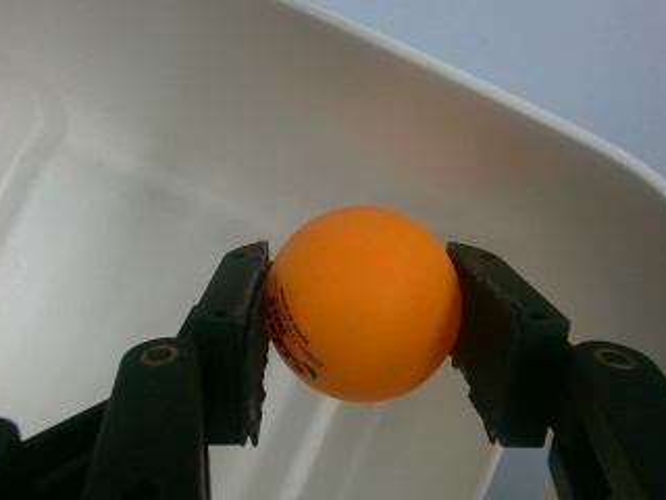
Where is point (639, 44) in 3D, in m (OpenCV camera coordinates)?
(0.156, -0.105, 0.234)

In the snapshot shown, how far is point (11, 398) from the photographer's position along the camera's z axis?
20.9 cm

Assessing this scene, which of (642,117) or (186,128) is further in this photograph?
(642,117)

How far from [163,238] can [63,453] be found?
0.544 feet

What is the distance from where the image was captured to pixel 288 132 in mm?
209

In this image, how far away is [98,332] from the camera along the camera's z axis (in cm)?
21.3

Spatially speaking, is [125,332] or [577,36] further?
[577,36]

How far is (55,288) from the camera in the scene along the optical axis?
213 millimetres

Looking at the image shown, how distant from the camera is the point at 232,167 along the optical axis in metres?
0.213

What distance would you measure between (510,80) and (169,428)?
23.4cm

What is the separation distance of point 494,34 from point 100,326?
0.244 m

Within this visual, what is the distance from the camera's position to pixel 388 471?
0.695 feet

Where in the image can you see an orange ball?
[363,303]

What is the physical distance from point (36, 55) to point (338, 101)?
13.0 centimetres

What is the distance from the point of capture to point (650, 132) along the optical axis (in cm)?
22.9

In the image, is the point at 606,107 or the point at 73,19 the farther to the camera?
the point at 606,107

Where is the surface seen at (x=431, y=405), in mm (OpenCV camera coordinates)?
(46, 73, 214)

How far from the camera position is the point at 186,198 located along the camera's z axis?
21.7 centimetres
